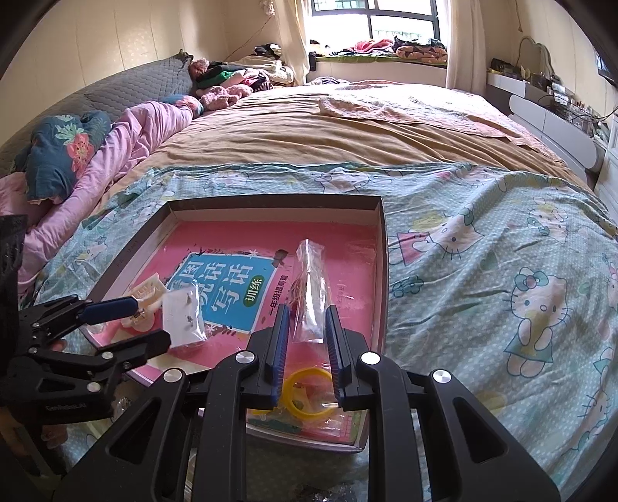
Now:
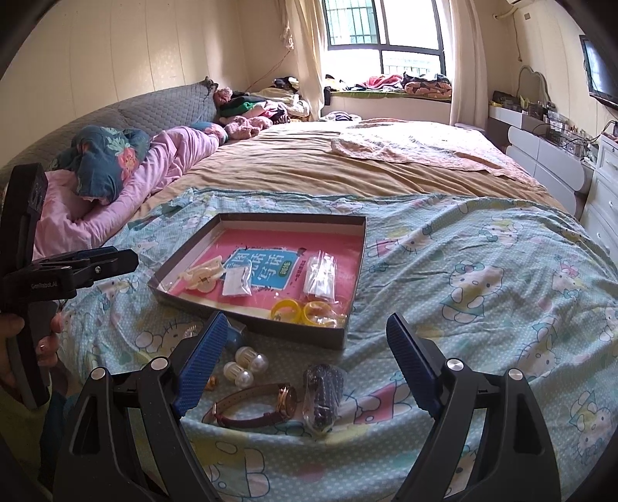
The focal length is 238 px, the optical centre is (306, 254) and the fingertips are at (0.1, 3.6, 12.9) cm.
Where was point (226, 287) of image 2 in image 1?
[167, 328]
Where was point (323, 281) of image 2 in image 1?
[314, 315]
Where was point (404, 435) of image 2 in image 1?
out of view
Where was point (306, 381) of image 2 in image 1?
out of view
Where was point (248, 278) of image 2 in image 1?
[198, 310]
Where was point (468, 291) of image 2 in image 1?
[537, 324]
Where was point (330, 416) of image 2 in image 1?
out of view
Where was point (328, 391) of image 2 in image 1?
out of view
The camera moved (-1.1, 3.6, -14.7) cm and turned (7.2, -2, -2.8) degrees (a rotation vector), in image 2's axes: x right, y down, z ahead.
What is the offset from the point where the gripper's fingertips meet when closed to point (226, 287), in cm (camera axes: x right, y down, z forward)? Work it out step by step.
Same point in image 1: (167, 328)
Lens distortion: too large to triangulate
Depth by eye ≈ 32.1 cm
Right of the camera ≈ -11.3 cm
Down from the camera ≈ 4.8 cm
From the fingertips = (right, down, depth) − fingertips = (-11.3, 4.8, 32.1) − (0.1, 3.6, 12.9) = (-11.4, 1.2, 19.2) cm
If I closed now, would that point be between the fingertips? no
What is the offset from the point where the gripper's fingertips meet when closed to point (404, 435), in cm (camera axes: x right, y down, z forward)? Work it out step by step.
Same point in image 1: out of view, so can't triangulate
Depth by eye ≈ 14.6 cm
Right of the camera ≈ 8.4 cm
Down from the camera ≈ 15.6 cm
From the fingertips = (right, down, depth) − fingertips = (8.4, 15.6, 14.6) − (0.1, 3.6, 12.9) = (8.3, 12.0, 1.7) cm
If I closed now, would that point be between the fingertips? no
